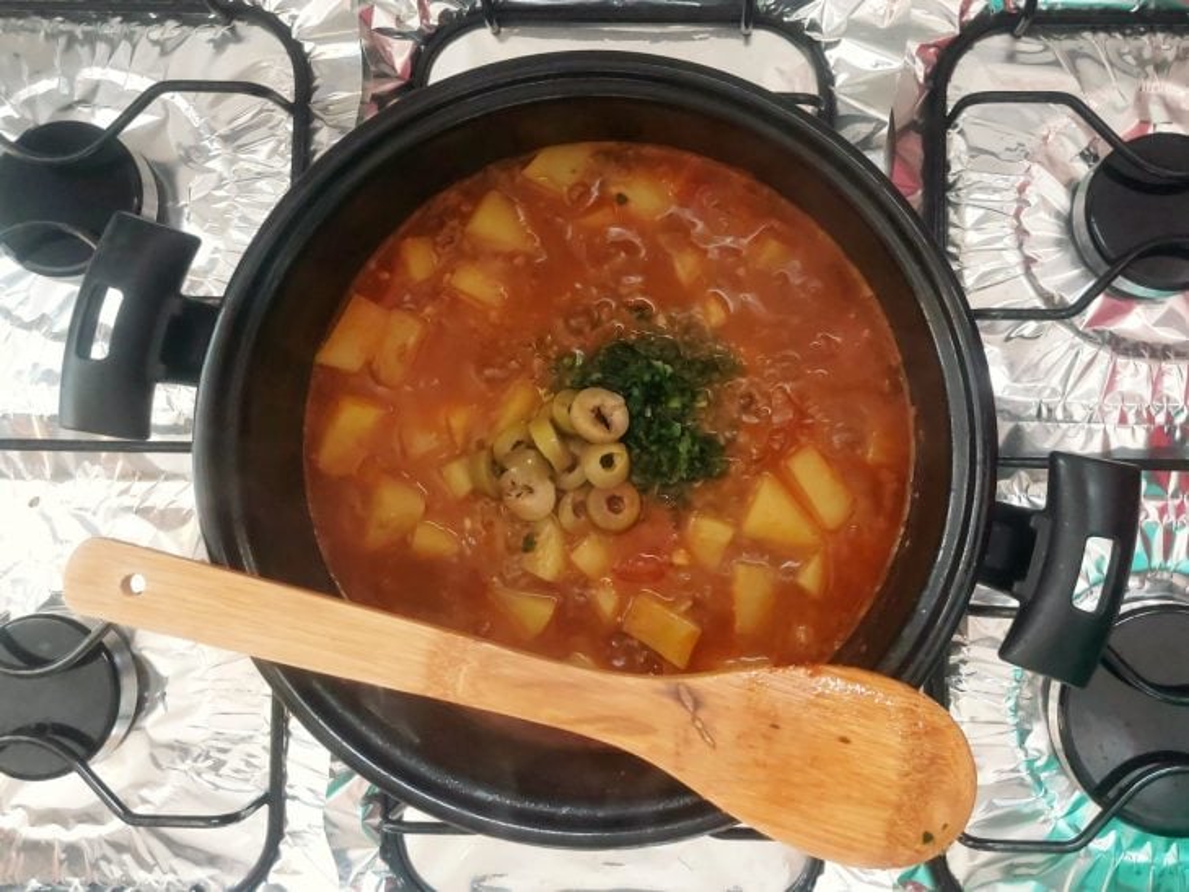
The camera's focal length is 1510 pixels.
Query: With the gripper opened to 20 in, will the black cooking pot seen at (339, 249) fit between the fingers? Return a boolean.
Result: true
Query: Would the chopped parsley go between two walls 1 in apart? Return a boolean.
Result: false
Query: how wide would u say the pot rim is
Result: approx. 10.1 in
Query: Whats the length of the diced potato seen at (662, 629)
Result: approx. 1.1 in
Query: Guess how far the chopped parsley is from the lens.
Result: approx. 21.2 in
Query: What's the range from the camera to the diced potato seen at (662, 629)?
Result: approx. 21.1 in
